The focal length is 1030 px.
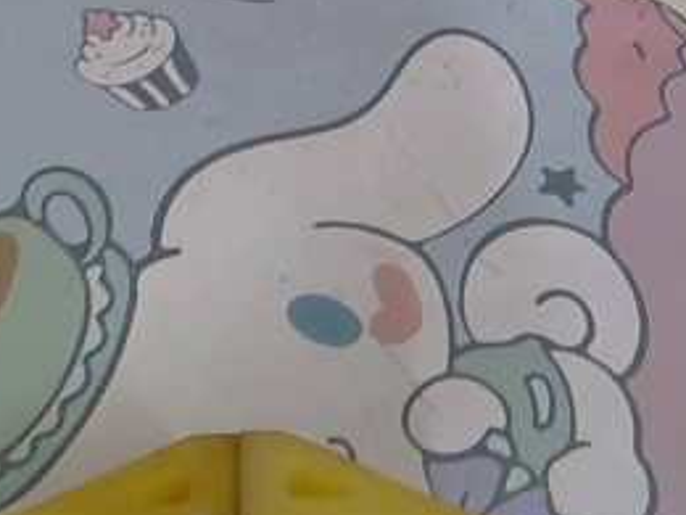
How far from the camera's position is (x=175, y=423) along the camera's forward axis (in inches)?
4.04

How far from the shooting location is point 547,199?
0.13 metres

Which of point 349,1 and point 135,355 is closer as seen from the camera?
point 135,355

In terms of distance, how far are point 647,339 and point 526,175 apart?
23 mm

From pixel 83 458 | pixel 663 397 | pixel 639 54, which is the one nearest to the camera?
pixel 83 458

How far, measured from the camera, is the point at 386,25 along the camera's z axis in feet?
0.44

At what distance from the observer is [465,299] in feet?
0.39

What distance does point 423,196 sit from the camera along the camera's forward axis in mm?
123

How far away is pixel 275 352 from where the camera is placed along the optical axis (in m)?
0.11

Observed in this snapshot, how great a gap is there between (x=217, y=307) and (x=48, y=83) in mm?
34

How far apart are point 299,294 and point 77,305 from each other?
0.93 inches

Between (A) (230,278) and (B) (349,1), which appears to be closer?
(A) (230,278)

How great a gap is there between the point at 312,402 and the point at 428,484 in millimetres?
14

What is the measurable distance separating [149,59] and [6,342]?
0.129 ft

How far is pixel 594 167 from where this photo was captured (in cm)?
13.2

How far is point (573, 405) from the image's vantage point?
0.12 m

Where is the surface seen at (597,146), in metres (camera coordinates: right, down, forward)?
(0.032, -0.014, 0.134)

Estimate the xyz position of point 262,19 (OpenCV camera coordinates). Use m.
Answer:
(-0.010, -0.030, 0.129)

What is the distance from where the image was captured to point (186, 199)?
0.11 meters

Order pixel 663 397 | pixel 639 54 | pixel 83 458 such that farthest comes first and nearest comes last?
pixel 639 54 > pixel 663 397 > pixel 83 458

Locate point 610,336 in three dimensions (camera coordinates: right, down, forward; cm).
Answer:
(3.0, 0.8, 12.2)

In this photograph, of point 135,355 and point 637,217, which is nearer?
point 135,355
